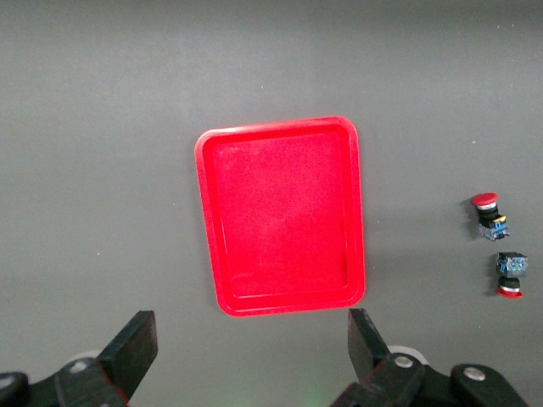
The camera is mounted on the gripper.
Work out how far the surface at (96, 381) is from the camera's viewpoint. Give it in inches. 3.8 in
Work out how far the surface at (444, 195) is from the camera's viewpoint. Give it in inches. 22.7 in
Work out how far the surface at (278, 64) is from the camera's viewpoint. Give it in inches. 20.9 in
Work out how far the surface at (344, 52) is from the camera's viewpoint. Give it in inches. 20.8 in
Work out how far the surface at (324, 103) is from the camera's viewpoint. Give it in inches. 21.4 in
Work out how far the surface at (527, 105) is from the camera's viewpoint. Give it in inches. 21.4 in
